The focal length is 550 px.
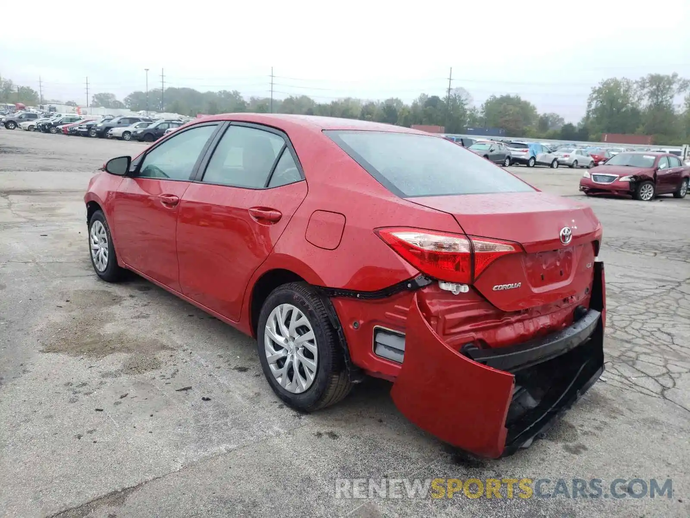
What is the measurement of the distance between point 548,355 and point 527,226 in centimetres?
67

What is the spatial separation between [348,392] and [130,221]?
2612mm

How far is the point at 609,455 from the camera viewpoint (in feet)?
9.41

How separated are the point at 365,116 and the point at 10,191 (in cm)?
5238

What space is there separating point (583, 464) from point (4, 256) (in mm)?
6000

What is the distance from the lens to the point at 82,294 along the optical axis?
4.97m

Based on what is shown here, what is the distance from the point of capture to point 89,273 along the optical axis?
5637 mm

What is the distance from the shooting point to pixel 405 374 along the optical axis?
252 cm

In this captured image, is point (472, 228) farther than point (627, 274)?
No

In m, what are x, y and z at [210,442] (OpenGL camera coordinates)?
(-0.68, -0.93, -2.81)

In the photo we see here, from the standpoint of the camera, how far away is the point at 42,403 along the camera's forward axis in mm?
3080

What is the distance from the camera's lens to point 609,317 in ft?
16.6

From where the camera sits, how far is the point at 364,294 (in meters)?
2.63

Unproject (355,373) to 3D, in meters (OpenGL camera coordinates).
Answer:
(0.05, -0.59, -2.85)

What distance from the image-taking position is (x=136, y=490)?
242cm

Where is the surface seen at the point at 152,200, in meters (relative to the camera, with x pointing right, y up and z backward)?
(-1.49, 0.45, -4.25)

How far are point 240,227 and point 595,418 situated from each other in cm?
238

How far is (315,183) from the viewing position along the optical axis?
9.91ft

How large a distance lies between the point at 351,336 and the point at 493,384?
75cm

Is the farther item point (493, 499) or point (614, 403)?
point (614, 403)

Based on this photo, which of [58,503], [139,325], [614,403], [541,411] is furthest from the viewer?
[139,325]

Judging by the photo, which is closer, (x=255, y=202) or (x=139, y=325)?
(x=255, y=202)

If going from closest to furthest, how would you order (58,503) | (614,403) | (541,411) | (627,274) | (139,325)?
(58,503), (541,411), (614,403), (139,325), (627,274)
